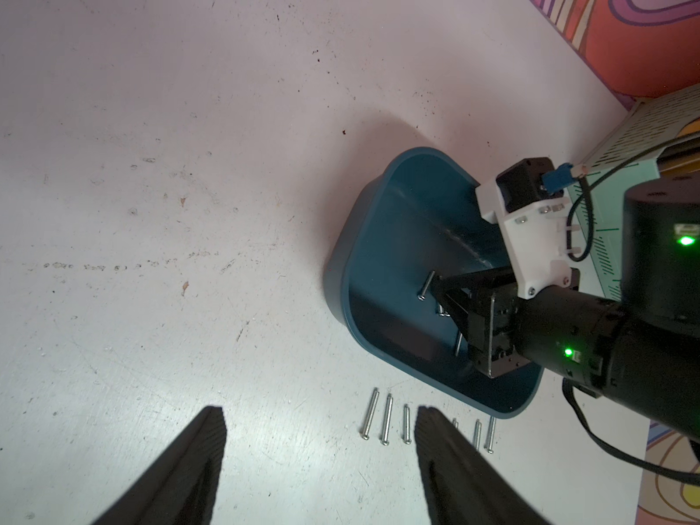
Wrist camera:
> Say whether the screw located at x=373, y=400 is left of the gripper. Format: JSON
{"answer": false}
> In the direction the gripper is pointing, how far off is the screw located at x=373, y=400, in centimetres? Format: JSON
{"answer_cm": 13.8}
